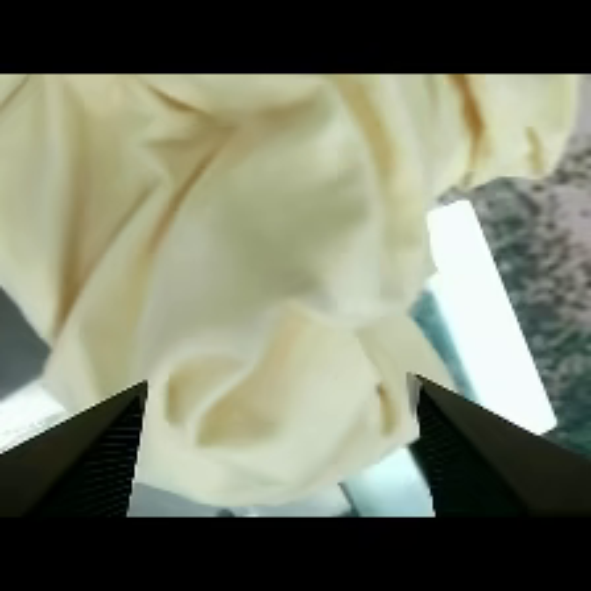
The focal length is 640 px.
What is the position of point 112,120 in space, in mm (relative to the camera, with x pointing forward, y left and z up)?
(307, 79, 90)

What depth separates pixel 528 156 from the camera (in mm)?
325

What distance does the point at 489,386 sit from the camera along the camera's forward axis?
1.205ft

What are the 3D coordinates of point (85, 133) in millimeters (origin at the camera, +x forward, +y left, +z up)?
(307, 92, 84)

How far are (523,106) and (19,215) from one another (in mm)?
255

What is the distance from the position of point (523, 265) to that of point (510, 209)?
0.108 feet

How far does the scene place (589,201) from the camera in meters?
0.342

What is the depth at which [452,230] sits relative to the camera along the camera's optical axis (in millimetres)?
339

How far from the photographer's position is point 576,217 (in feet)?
1.130

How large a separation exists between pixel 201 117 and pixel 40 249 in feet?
0.341

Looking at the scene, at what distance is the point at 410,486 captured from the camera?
1.252 feet

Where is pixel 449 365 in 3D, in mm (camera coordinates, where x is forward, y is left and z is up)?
(362, -99, -34)

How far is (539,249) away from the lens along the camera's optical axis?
1.143 feet

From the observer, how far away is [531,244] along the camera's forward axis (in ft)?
1.140

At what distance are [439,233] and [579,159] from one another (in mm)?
83

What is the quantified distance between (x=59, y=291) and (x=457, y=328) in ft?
0.707

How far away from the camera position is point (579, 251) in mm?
350

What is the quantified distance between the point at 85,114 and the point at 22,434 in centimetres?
17.7
